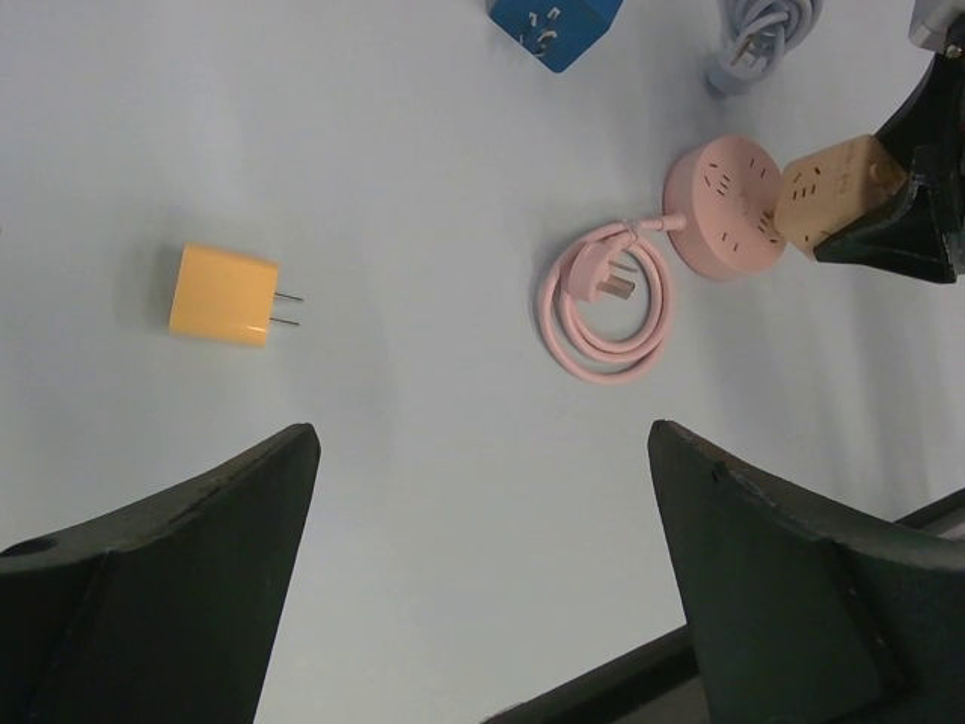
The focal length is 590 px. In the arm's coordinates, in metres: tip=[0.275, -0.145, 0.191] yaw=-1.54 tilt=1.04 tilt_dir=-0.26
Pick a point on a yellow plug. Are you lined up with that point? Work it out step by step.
Yellow plug: pixel (836, 184)
Where the gripper would land if lowered straight down: (339, 431)
Offset right in the picture ≈ 0.290 m
Offset up in the picture ≈ 0.150 m
Picture right, in the arm's axes = (cos(yaw), sin(yaw)) = (cos(-1.54), sin(-1.54)) = (0.031, -1.000)
Picture up, in the arm's axes = (-sin(yaw), cos(yaw)) = (1.000, 0.031)
Move = offset right · picture right + offset up · picture up = 0.290 · (0.031, -1.000) + 0.150 · (1.000, 0.031) = (0.159, -0.285) m
New position = tip + move = (0.275, -0.145) + (0.159, -0.285) = (0.434, -0.430) m
Length of the move = √(0.159² + (-0.285)²) = 0.326 m
Lined up (within 0.02 m)? 0.326 ≥ 0.02, so no
